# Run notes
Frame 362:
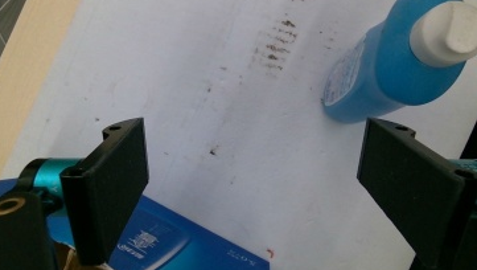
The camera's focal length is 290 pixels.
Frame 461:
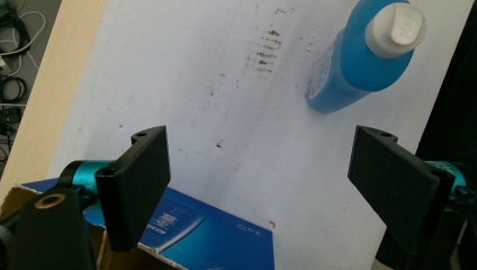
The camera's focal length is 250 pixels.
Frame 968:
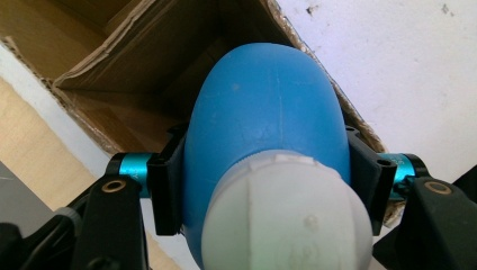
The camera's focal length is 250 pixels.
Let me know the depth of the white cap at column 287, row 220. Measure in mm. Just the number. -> 52
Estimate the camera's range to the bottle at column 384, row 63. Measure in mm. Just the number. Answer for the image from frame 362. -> 183
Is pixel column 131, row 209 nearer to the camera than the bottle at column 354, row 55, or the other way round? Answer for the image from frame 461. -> pixel column 131, row 209
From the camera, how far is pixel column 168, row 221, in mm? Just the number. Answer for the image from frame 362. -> 309
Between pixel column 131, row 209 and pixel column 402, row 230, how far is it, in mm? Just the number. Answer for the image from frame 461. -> 85
